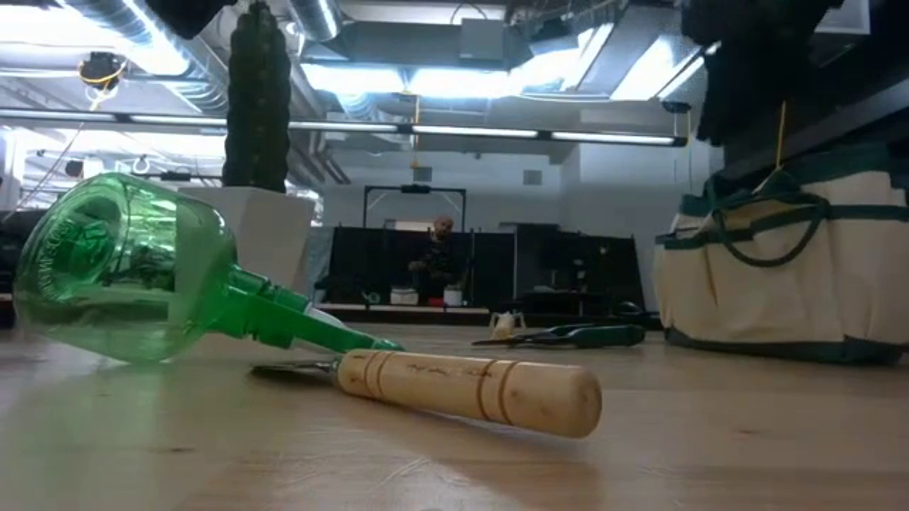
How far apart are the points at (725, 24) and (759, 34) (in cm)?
2.5
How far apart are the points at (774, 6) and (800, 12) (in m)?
0.020
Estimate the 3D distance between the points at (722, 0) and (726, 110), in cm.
9.4
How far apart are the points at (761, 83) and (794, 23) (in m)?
0.050
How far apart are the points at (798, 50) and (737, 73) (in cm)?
4.8
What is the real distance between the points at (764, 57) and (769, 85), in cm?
5.6
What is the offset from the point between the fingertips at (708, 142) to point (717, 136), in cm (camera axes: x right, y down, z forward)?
1.3, -0.7, 0.6
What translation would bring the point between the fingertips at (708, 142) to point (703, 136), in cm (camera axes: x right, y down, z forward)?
-1.2, -0.2, -1.5
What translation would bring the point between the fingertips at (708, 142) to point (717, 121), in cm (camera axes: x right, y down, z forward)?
-0.7, -1.2, -2.9
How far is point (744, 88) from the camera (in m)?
0.397
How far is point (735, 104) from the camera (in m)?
0.408
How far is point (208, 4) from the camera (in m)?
0.388
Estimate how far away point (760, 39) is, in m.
0.355
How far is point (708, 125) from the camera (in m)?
0.432
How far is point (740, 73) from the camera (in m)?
0.406
